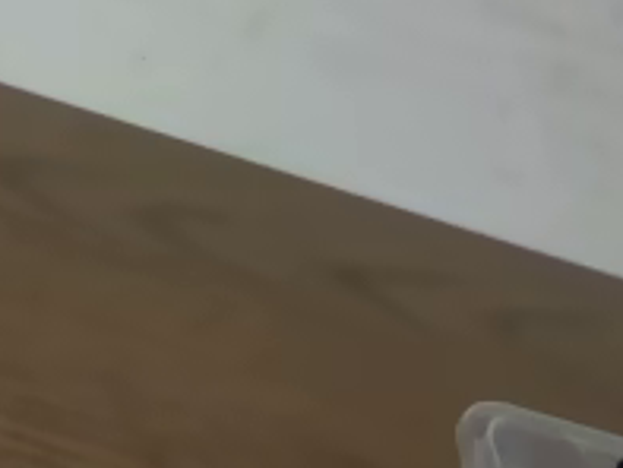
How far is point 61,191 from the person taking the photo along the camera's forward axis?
53.1cm

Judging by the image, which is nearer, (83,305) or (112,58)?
(83,305)

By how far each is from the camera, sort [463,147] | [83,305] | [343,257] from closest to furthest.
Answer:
[83,305] → [343,257] → [463,147]

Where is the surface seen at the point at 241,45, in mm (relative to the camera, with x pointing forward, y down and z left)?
(610, -112, 42)

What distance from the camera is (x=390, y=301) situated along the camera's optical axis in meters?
0.58

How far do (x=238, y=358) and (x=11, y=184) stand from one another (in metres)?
0.15

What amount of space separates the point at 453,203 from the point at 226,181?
0.15 m

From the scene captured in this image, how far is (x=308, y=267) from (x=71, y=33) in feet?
0.64

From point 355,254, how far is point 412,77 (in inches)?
4.48

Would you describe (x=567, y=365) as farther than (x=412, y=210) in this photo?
No

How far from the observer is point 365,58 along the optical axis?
62.4cm

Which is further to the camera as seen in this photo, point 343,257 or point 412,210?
point 412,210

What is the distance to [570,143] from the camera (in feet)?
2.20

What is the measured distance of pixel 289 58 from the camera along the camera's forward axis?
0.62 m

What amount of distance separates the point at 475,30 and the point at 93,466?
0.36 metres

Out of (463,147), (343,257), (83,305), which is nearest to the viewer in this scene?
(83,305)

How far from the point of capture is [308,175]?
662 millimetres

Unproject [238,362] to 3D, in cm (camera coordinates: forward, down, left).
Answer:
(47.5, 5.8, 3.5)

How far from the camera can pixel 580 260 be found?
0.72 metres

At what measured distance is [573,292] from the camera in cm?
68.0

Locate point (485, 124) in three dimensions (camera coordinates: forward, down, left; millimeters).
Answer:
(657, -67, -101)

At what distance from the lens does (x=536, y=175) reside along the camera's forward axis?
2.231 ft

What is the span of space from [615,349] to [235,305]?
245 mm
